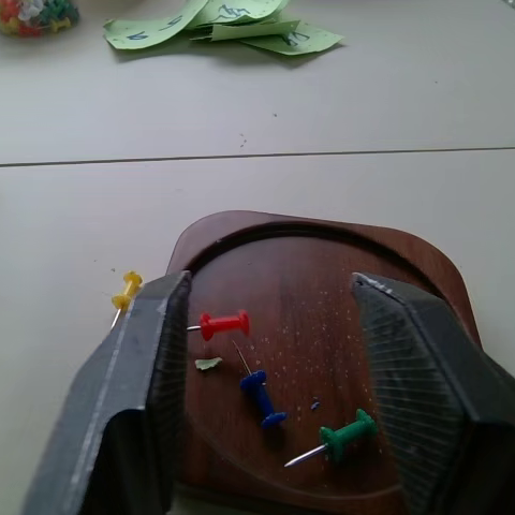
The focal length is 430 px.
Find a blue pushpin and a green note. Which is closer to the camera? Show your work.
Blue pushpin: at (253, 383), depth ≈ 12.0 cm
Green note: at (127, 34), depth ≈ 30.4 cm
Comparison: 12.0 < 30.4
Answer: blue pushpin
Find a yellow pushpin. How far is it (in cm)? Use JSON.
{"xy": [132, 279], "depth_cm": 15.5}
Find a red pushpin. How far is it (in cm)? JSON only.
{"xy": [210, 326], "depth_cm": 13.1}
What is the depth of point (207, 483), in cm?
10.5
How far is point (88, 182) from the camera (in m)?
0.19
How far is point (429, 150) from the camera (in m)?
0.22
